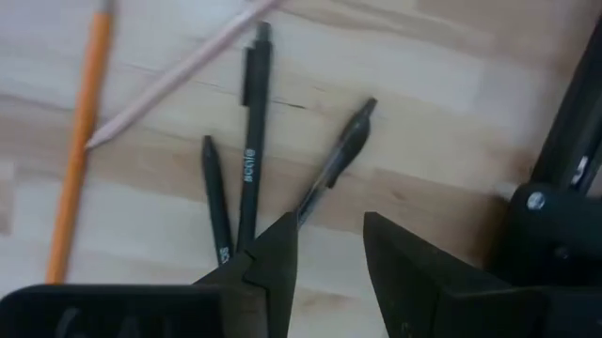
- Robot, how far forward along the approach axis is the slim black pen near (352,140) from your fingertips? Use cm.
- 7.3 centimetres
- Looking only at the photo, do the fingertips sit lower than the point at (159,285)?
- No
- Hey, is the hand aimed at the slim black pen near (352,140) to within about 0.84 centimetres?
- No
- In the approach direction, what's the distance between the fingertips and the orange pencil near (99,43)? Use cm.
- 6.7 centimetres
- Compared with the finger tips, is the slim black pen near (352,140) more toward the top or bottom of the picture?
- Top
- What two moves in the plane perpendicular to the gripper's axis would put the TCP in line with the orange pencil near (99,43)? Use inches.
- Left: 4.4 inches and up: 2.4 inches
